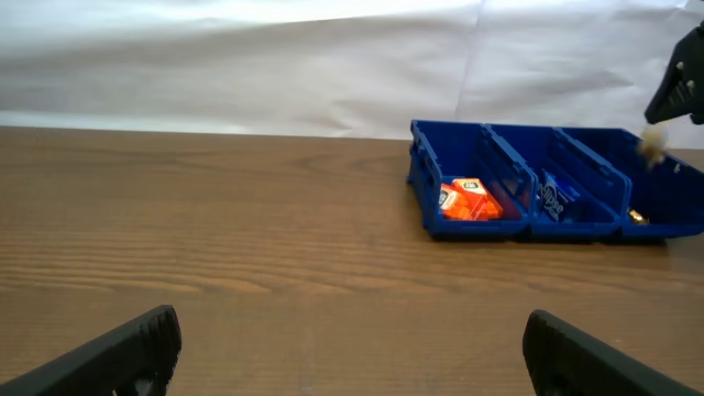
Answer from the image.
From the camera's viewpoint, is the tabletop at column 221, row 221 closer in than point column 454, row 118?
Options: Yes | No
Yes

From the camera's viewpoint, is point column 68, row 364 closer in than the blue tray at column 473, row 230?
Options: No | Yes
Yes

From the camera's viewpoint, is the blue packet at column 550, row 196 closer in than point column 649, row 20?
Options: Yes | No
Yes

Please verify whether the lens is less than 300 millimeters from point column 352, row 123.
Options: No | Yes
No

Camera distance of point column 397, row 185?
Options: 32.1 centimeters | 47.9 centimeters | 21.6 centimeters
47.9 centimeters

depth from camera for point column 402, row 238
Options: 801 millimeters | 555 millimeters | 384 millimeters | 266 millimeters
384 millimeters

